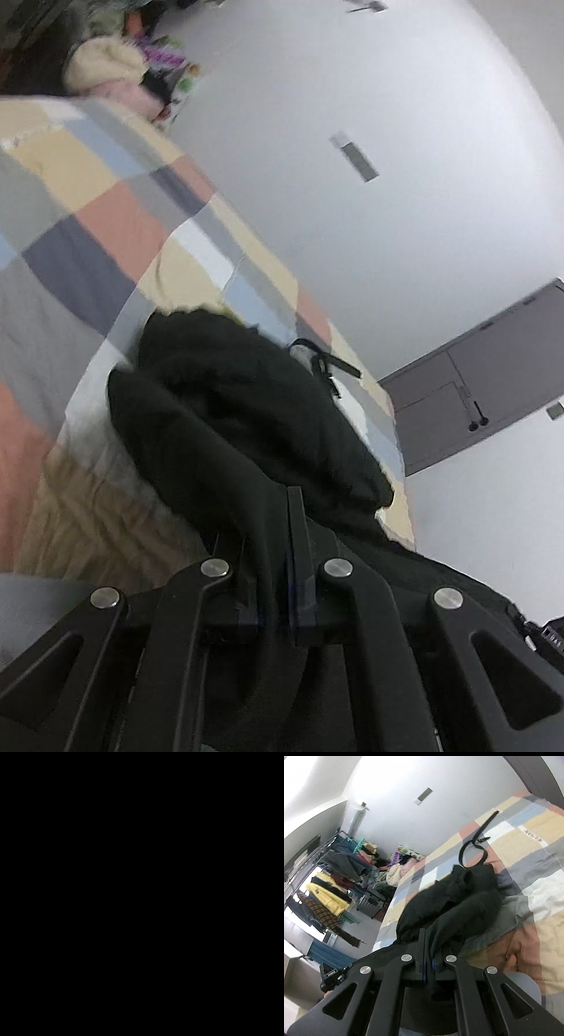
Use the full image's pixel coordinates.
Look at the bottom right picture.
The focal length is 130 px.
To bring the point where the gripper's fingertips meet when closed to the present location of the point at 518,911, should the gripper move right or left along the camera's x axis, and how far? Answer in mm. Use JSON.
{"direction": "right", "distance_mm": 272}

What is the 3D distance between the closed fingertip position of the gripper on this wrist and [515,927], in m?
0.313

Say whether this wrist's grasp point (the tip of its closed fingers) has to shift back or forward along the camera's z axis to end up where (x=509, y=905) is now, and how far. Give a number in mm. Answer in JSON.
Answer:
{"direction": "forward", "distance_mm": 217}

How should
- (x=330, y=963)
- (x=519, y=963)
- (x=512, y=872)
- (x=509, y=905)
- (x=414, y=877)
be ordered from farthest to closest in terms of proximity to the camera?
(x=330, y=963), (x=414, y=877), (x=512, y=872), (x=509, y=905), (x=519, y=963)

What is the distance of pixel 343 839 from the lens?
7.167ft

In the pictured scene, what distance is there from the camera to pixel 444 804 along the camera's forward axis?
163.7 cm

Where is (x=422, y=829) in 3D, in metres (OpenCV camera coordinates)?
(-0.029, -1.120, 2.049)

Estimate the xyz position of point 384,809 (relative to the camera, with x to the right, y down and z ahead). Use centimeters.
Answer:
(-67.9, -148.3, 185.4)

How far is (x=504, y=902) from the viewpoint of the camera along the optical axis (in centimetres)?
36.5

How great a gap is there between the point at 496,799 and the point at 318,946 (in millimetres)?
3660

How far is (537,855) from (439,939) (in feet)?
1.684

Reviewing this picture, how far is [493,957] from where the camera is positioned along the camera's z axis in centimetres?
30.2

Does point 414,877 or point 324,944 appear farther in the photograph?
point 324,944

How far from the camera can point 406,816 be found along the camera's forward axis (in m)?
1.907

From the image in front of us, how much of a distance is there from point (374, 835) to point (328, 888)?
1.438 metres

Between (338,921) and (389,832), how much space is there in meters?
1.748

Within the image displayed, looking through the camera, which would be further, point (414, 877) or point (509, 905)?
point (414, 877)

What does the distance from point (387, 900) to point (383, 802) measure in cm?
179.6

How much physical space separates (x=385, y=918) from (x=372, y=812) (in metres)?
1.919

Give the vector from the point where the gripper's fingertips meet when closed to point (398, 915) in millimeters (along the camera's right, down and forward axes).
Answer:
(-217, 122, 951)

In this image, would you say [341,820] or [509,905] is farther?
[341,820]

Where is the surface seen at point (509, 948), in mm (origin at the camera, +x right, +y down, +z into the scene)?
(228, 141, 280)

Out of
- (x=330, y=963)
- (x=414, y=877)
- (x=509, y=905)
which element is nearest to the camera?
(x=509, y=905)

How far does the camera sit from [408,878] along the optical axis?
1461 millimetres

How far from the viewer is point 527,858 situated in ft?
1.242

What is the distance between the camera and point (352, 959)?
6.301ft

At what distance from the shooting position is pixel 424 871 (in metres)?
1.208
